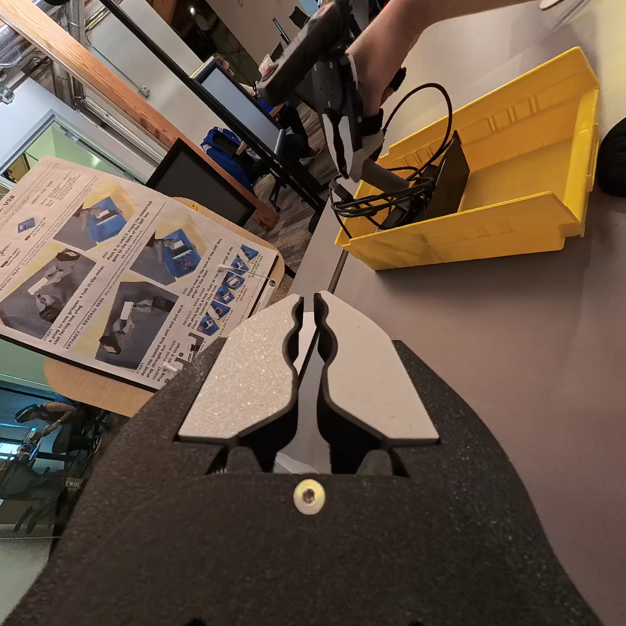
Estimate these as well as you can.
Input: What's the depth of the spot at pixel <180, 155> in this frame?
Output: 829 mm.
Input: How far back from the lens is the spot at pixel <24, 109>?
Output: 2799 mm.
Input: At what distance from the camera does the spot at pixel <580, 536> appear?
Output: 198 mm.
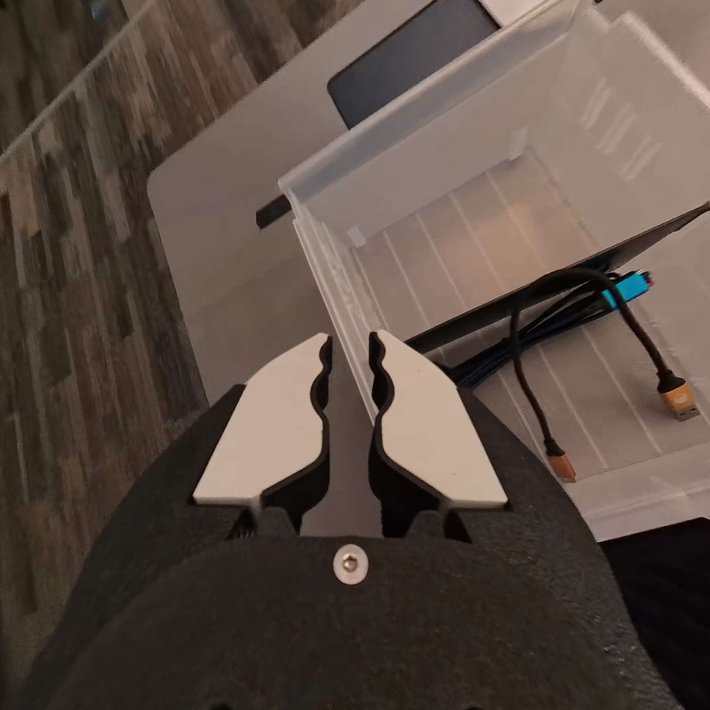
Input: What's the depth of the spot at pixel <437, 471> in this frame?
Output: 69 mm.
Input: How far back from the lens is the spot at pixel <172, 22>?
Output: 1630 mm.
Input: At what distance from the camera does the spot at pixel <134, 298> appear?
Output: 1453 mm.
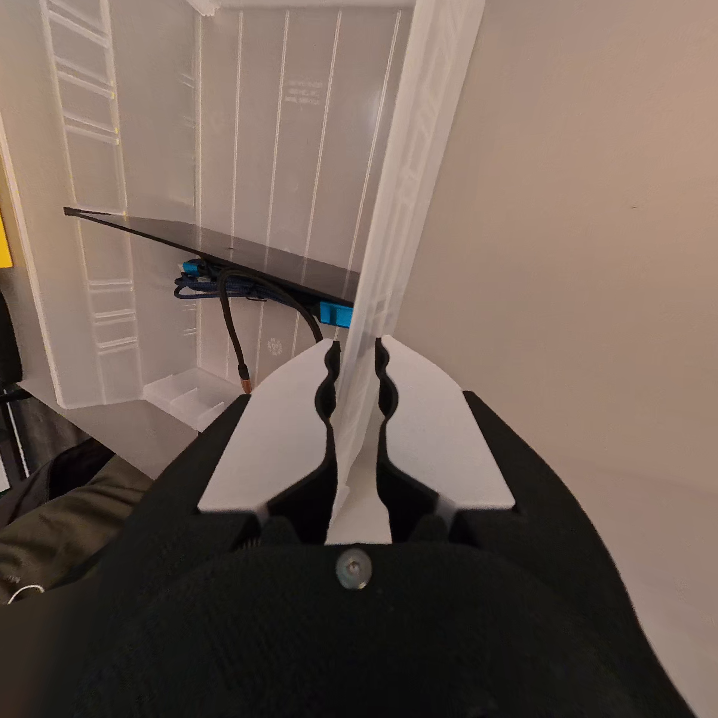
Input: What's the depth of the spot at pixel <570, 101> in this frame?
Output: 136 mm.
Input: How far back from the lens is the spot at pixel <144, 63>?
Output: 182 mm.
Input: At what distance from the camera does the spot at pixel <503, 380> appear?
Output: 184 mm.
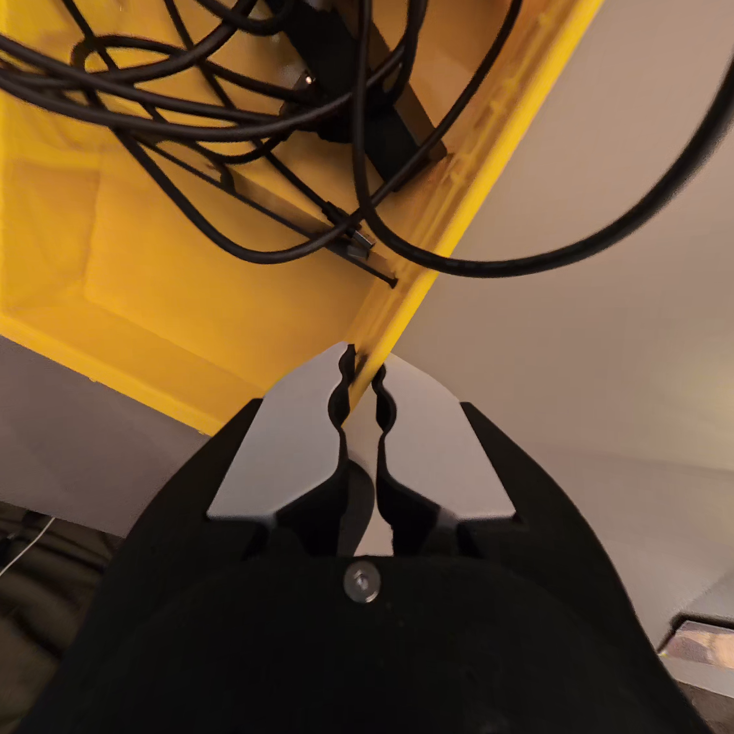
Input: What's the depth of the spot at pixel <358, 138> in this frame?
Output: 122 mm.
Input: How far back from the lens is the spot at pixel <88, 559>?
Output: 372 mm.
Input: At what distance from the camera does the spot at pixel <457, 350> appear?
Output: 217 mm.
